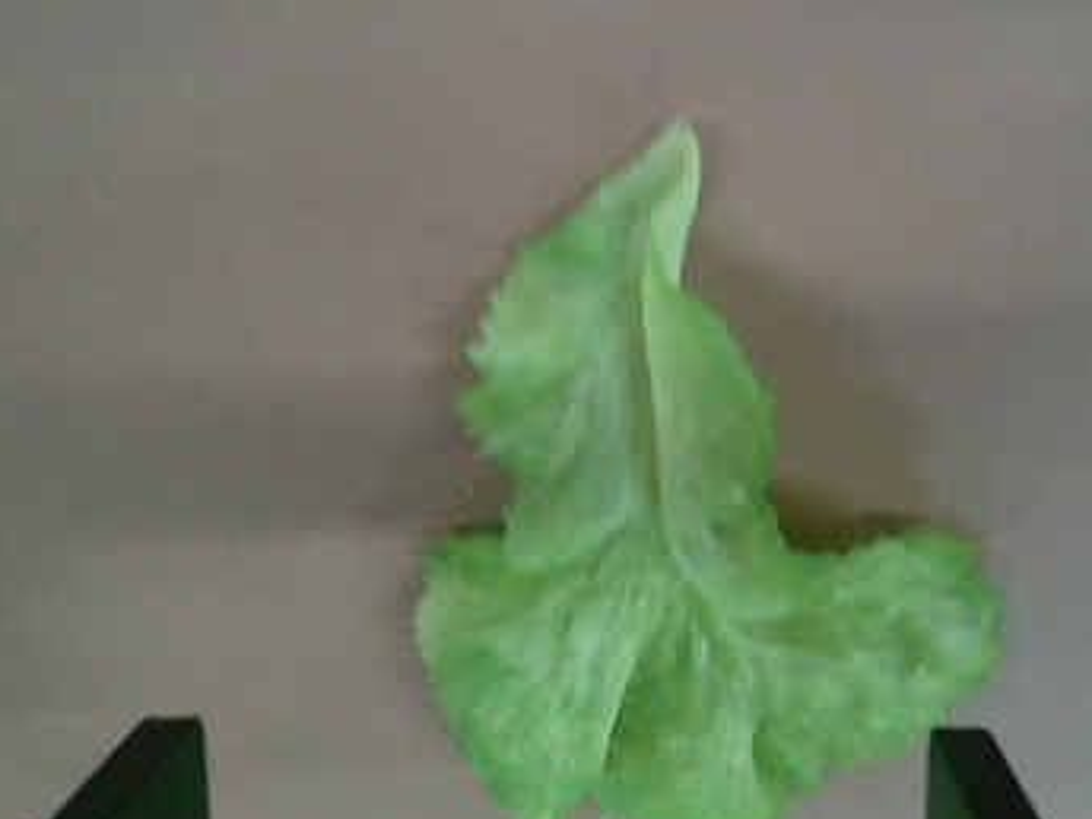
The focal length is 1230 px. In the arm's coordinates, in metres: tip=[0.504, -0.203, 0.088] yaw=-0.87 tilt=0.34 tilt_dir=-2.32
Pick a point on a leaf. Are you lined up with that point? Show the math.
Leaf: at (633, 649)
Spot straight below the gripper: (577, 441)
Error right in the image ≈ 0.010 m
Error up in the image ≈ -0.049 m
Image right, in the arm's axes = (cos(yaw), sin(yaw)) = (cos(-0.87), sin(-0.87)) = (0.645, -0.764)
Image up, in the arm's axes = (-sin(yaw), cos(yaw)) = (0.764, 0.645)
Move = error right · image right + error up · image up = 0.010 · (0.645, -0.764) + (-0.049) · (0.764, 0.645) = (-0.031, -0.039) m
Target = tip + move = (0.504, -0.203) + (-0.031, -0.039) = (0.473, -0.242) m
Length of the move = √((-0.031)² + (-0.039)²) = 0.050 m
Lined up (within 0.02 m)? 0.050 ≥ 0.02, so no
